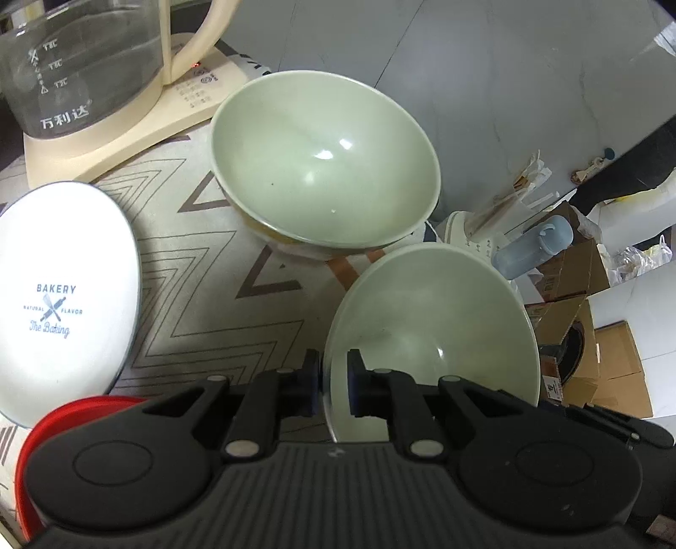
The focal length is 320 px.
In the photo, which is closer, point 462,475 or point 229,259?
point 462,475

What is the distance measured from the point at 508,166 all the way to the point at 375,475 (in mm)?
805

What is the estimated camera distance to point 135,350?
171mm

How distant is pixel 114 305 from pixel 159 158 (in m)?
0.12

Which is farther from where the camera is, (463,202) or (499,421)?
(463,202)

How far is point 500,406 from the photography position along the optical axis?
0.08 meters

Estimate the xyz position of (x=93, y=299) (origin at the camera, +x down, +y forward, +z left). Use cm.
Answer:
(1.2, 16.9, 16.5)

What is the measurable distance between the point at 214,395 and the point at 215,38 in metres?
0.26

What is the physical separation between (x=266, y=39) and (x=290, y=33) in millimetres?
51

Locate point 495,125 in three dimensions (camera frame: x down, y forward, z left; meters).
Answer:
(-0.374, 0.615, -0.386)

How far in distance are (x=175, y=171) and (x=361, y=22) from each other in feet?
1.84

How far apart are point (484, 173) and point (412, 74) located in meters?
0.33

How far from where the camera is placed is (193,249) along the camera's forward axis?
7.98 inches

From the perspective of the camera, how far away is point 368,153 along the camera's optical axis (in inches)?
9.12

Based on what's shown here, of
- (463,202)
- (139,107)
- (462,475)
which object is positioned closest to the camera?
(462,475)

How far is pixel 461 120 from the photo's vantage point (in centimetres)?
67.4

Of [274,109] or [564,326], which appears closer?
[274,109]

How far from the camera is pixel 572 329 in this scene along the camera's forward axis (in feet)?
2.42

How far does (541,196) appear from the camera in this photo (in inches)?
18.60

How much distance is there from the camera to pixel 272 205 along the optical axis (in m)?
0.23

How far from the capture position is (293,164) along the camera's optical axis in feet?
0.81

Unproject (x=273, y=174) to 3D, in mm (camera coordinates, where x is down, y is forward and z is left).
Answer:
(-85, 237, 48)

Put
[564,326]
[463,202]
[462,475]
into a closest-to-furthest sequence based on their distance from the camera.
1. [462,475]
2. [564,326]
3. [463,202]
